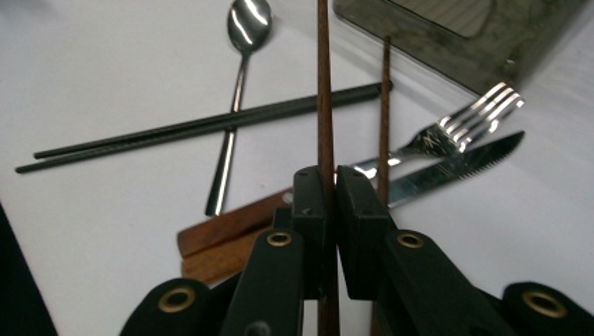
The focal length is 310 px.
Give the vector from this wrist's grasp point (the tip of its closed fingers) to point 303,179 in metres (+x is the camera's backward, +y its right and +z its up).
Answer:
(0.021, -0.007, 0.003)

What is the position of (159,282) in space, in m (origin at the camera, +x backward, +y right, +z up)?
(-0.152, -0.069, -0.057)

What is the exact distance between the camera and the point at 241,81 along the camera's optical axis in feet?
0.718

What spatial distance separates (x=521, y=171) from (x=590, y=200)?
0.033 meters

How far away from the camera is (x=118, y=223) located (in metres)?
0.171

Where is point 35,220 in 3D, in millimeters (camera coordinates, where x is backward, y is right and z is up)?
(-177, -153, -31)

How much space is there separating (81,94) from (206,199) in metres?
0.146

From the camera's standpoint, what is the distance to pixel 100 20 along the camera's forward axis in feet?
0.919

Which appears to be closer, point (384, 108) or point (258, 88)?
point (384, 108)

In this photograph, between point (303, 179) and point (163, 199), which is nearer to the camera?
point (303, 179)

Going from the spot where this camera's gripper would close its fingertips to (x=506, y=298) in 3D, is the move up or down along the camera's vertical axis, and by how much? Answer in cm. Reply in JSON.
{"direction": "down", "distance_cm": 1.7}

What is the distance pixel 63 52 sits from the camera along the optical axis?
10.24 inches

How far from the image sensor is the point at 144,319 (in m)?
0.051

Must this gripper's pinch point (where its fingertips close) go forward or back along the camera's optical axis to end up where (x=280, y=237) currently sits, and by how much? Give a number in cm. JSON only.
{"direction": "back", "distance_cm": 4.2}

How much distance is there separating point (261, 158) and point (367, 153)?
6.3 cm

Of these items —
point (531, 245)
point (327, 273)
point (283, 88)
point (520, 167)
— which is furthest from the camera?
point (283, 88)

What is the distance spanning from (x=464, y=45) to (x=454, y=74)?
0.022m

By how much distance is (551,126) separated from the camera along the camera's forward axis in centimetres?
18.3

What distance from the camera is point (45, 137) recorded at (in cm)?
21.1

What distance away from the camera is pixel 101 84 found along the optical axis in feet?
0.765

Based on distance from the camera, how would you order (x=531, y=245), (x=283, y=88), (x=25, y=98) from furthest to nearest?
(x=25, y=98) > (x=283, y=88) > (x=531, y=245)

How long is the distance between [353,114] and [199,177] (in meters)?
0.104

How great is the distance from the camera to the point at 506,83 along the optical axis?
17.9 cm

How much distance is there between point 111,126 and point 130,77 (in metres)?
0.048

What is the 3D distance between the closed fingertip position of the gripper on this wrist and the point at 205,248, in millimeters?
73

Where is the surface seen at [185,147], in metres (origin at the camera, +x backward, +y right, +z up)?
(-0.194, -0.071, 0.013)

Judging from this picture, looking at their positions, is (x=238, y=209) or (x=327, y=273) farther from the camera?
(x=238, y=209)
